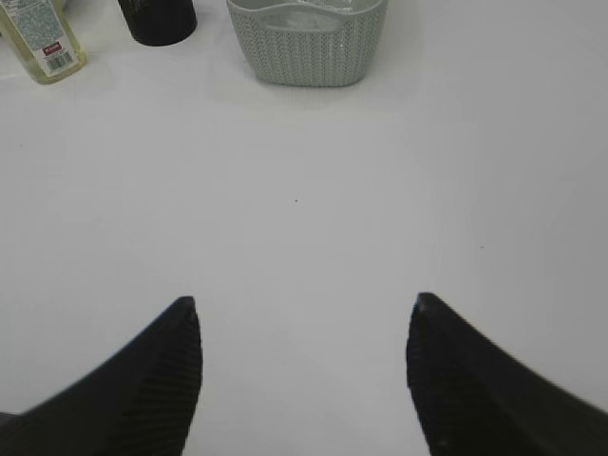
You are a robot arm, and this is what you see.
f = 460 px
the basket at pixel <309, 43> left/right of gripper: right
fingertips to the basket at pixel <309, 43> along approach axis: 35 centimetres
